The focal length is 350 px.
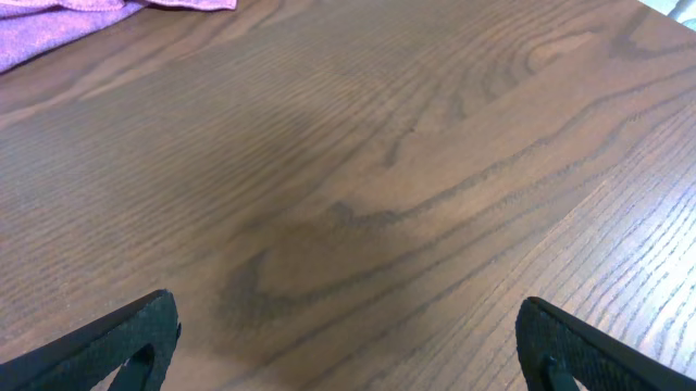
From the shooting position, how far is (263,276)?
0.198m

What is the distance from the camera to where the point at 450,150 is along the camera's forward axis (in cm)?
24.9

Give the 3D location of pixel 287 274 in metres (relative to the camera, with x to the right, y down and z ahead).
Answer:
(-0.032, 0.046, 0.200)

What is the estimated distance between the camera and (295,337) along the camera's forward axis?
0.602 feet

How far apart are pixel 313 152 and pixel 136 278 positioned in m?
0.130

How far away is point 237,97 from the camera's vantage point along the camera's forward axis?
264mm

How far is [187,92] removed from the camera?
0.867 feet

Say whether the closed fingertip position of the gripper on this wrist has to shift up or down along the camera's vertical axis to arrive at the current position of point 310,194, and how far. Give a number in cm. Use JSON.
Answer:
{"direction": "up", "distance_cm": 3.4}

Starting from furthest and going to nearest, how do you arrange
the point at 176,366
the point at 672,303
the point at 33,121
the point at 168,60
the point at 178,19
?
the point at 178,19 → the point at 168,60 → the point at 33,121 → the point at 672,303 → the point at 176,366

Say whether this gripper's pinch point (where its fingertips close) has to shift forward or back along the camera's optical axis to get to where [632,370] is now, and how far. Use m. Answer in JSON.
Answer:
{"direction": "back", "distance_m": 0.036}

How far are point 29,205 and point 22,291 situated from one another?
0.055 metres

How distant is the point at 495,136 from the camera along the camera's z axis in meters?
0.258

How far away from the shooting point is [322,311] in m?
0.191

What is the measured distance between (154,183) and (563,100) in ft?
1.015

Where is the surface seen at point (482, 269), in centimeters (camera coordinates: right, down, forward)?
(8.1, 4.5, 20.7)

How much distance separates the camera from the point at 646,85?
11.59 inches

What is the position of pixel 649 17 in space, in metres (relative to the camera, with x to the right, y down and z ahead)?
(0.298, -0.172, 0.342)

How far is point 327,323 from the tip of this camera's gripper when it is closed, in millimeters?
100

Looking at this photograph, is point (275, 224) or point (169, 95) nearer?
point (275, 224)

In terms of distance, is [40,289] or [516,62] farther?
[516,62]

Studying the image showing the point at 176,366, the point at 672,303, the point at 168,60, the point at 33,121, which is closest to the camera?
the point at 176,366

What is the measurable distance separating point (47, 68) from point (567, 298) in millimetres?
396

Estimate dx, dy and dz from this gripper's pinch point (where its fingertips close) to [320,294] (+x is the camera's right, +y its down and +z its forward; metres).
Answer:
(-0.013, 0.021, 0.100)

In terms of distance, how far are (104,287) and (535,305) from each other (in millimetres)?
208

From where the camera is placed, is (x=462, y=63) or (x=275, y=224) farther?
(x=462, y=63)

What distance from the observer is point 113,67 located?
0.897 ft

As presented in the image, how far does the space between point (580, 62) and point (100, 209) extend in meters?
0.386
